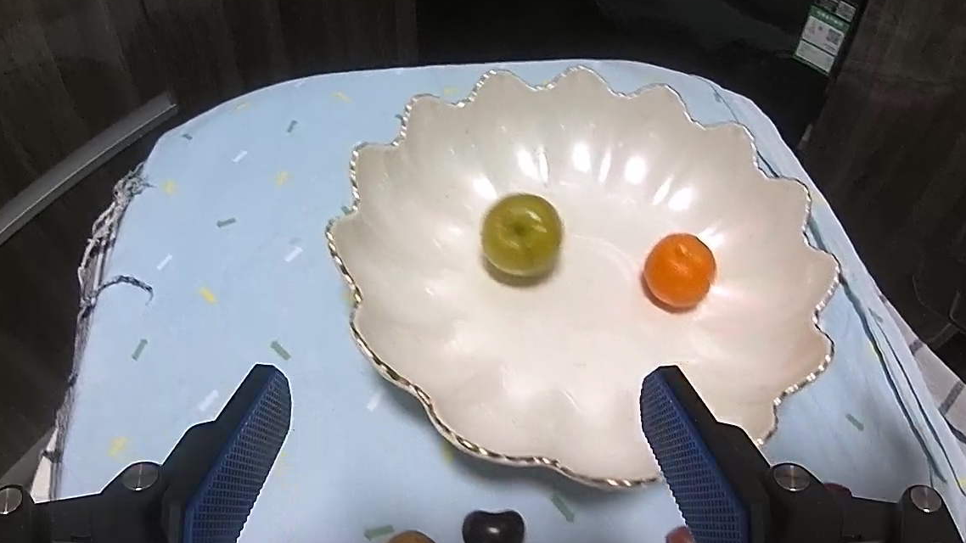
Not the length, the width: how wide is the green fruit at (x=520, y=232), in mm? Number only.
45
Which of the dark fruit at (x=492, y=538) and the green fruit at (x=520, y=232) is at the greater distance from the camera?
green fruit
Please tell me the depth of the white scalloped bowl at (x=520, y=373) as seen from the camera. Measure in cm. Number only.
27.2
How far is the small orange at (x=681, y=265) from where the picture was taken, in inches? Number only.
11.0
